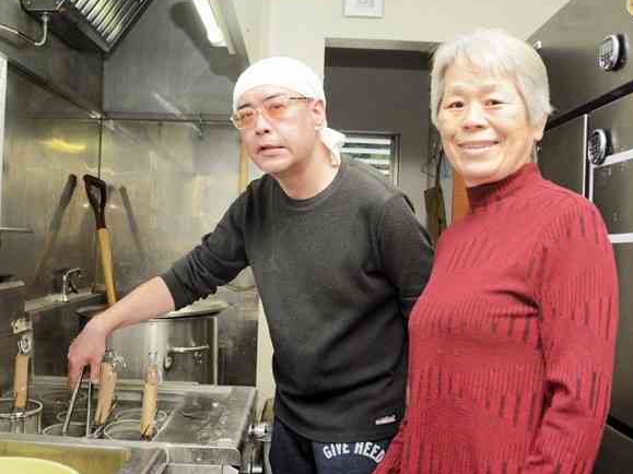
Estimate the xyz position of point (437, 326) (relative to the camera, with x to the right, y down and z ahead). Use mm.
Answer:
(166, 122, 820)

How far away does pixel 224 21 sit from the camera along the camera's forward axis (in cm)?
171

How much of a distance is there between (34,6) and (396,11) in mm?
1433

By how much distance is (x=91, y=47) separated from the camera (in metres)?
2.16

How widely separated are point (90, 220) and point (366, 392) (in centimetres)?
157

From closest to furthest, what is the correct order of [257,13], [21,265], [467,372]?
[467,372], [21,265], [257,13]

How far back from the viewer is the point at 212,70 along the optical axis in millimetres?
2448

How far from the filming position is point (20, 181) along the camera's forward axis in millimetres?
1722

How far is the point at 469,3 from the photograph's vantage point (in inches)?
98.7

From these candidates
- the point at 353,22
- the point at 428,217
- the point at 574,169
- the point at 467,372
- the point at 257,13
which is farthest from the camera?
the point at 428,217

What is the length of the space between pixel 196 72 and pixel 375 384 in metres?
1.71

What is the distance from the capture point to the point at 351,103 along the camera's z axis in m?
4.53

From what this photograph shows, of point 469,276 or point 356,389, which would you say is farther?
point 356,389

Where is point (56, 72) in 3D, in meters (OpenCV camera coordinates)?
(-0.85, -0.54, 1.93)

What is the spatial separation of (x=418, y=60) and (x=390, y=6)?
174 cm

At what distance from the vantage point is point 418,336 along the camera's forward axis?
0.86 m

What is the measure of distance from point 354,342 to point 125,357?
0.95 metres

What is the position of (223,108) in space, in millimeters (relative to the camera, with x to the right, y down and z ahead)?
(-383, -528, 2439)

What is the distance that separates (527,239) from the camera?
2.50 ft

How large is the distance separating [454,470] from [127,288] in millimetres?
1907

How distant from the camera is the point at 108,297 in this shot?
222cm

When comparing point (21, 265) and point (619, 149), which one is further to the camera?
point (21, 265)

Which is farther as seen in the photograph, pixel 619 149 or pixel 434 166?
pixel 434 166
